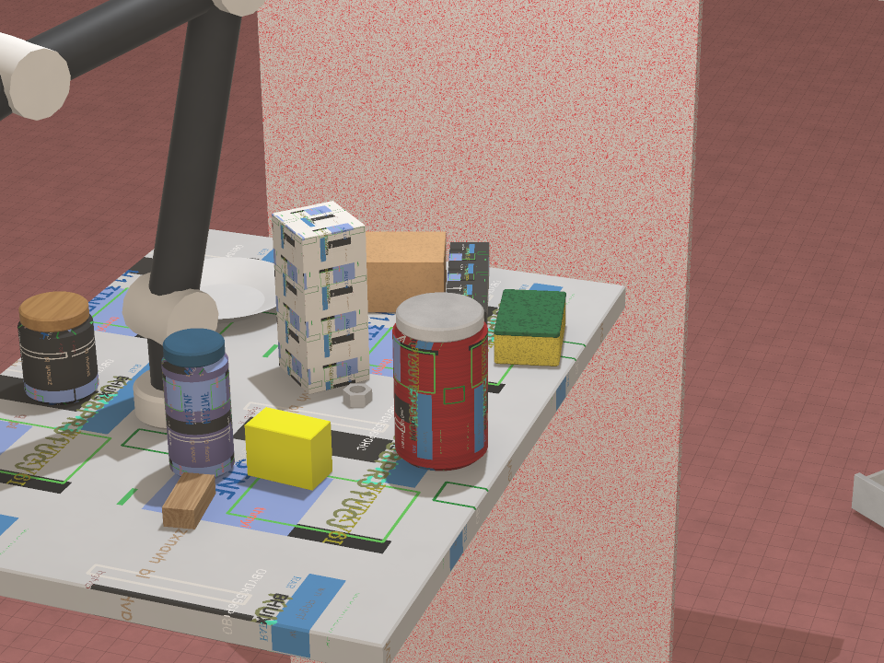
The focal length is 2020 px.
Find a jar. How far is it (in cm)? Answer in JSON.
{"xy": [197, 402], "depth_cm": 185.7}
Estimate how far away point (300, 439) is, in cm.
186.2
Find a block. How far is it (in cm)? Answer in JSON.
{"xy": [288, 448], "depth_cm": 187.3}
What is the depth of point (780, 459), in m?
3.73
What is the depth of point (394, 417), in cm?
192.7
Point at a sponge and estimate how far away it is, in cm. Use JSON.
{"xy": [529, 327], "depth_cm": 210.1}
